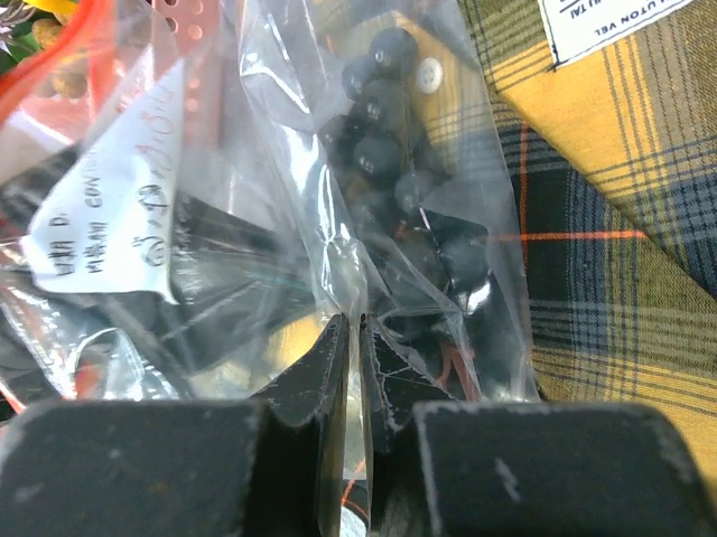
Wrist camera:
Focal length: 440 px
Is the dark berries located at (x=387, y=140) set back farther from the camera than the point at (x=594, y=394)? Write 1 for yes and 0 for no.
1
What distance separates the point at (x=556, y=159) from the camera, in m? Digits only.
0.139
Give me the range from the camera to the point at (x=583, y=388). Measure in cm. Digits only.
14.2
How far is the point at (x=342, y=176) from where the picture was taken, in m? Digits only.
0.181
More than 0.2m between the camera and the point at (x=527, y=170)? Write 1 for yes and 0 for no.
0
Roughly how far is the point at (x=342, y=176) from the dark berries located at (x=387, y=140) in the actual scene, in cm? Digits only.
2.3
